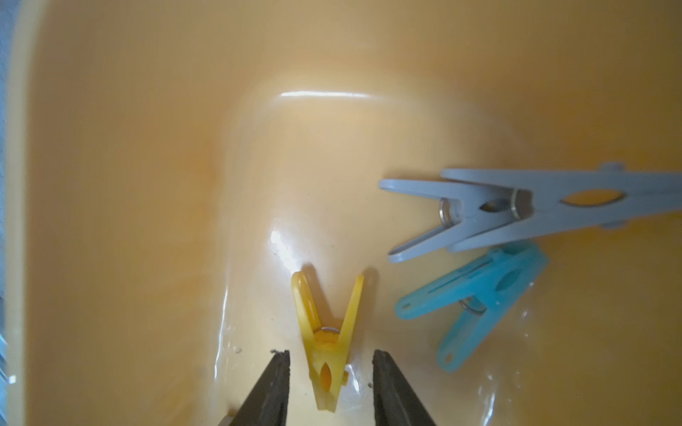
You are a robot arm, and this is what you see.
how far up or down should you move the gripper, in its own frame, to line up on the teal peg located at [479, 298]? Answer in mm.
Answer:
up: 24 mm
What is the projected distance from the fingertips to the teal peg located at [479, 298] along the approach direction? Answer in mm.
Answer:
7 mm
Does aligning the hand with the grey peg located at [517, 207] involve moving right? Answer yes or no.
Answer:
yes
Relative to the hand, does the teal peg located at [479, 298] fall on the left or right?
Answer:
right
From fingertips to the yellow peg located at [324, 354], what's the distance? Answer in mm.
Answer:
7 mm
